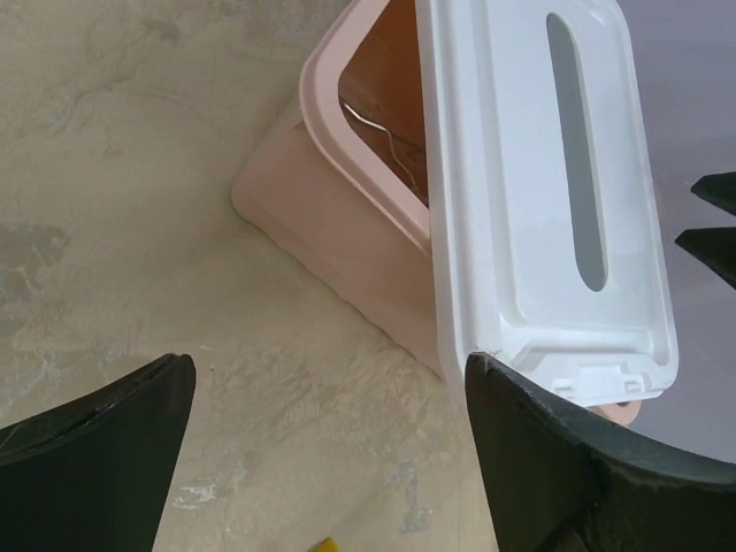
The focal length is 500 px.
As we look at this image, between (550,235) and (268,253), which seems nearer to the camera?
(550,235)

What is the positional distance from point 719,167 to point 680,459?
0.524m

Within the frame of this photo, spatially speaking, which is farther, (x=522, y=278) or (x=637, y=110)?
(x=637, y=110)

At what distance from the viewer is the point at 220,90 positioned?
331 mm

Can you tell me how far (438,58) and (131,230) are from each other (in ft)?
0.627

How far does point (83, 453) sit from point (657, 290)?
339 mm

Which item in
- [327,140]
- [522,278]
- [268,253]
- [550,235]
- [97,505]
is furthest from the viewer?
[268,253]

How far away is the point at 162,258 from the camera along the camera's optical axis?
0.942ft

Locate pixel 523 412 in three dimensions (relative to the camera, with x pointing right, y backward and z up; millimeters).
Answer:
(31, -100, -27)

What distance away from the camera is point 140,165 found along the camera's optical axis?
289mm

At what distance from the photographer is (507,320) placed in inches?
8.77

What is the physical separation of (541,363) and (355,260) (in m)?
0.116

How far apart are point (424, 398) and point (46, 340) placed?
271mm

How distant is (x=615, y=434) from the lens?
0.282ft

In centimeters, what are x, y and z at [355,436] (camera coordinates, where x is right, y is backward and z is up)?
(-0.9, -35.3, -11.5)

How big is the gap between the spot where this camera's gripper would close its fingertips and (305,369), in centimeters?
19.4

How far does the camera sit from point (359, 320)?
373mm

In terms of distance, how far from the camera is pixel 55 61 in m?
0.269

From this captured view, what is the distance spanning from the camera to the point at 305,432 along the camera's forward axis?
1.072ft

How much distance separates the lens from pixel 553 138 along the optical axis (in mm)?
275

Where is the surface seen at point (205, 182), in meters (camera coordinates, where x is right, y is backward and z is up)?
(-0.104, -0.313, 0.060)

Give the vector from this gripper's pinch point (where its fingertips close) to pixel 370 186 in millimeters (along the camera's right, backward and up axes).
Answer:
(13, -62, 64)

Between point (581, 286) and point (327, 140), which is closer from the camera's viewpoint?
point (327, 140)

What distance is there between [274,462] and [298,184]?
0.177 meters

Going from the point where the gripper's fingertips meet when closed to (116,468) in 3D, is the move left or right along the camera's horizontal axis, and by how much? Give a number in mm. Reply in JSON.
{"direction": "left", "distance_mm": 39}

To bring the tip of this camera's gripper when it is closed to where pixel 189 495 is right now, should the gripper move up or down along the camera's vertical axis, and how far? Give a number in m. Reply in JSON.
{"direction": "down", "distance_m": 0.097}

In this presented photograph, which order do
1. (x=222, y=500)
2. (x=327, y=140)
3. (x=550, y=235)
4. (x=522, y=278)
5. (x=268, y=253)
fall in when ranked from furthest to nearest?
(x=268, y=253), (x=222, y=500), (x=550, y=235), (x=522, y=278), (x=327, y=140)
